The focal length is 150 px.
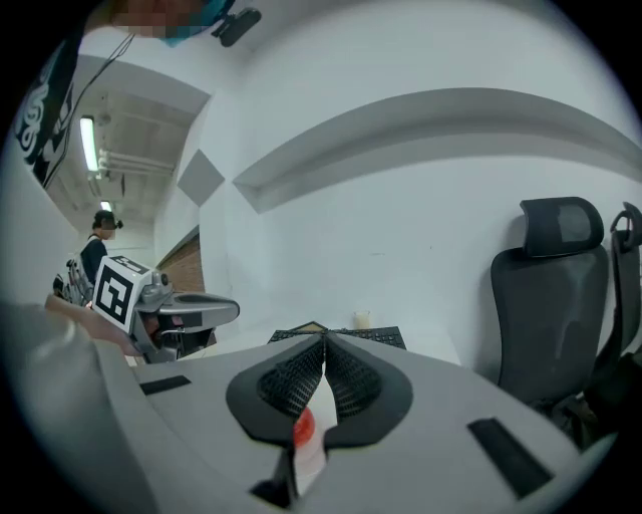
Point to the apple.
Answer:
[303, 429]

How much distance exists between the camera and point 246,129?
1.945ft

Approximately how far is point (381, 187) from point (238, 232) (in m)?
0.668

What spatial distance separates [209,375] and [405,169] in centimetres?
62.8

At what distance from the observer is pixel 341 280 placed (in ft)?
1.927

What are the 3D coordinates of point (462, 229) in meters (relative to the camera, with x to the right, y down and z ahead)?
(0.440, -0.090, 0.376)

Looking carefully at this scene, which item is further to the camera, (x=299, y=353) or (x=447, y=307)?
(x=447, y=307)

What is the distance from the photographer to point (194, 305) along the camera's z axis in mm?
152

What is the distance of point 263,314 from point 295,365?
0.793 meters

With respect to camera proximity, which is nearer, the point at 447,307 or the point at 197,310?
the point at 197,310

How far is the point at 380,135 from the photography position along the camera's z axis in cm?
46.4

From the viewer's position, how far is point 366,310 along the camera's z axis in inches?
21.45

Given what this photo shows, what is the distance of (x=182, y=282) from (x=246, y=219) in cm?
224.8

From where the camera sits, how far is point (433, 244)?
426 mm

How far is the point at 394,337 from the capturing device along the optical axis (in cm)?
41.1

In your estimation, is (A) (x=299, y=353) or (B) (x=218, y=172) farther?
(B) (x=218, y=172)

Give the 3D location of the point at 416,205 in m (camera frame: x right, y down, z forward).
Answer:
(0.307, -0.174, 0.441)

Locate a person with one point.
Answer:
[97, 246]

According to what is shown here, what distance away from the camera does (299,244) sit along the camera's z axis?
67.2 centimetres
